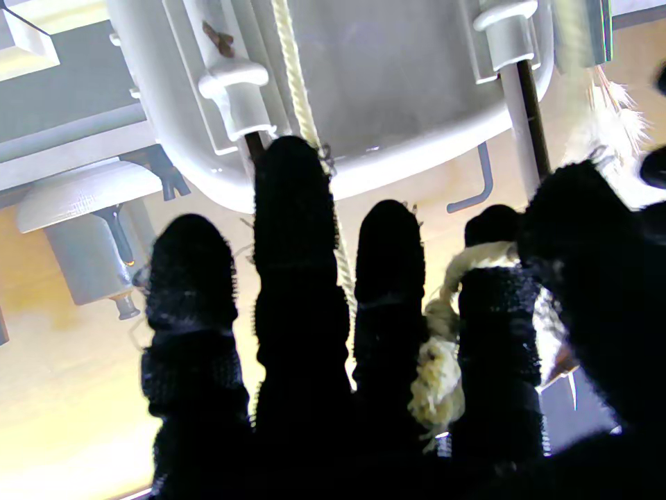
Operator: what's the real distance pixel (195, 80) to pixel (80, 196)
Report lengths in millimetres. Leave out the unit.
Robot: 358
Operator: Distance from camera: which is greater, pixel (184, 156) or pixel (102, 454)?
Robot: pixel (102, 454)
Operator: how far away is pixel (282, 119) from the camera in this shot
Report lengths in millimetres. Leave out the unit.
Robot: 150
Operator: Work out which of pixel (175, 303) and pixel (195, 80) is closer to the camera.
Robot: pixel (175, 303)
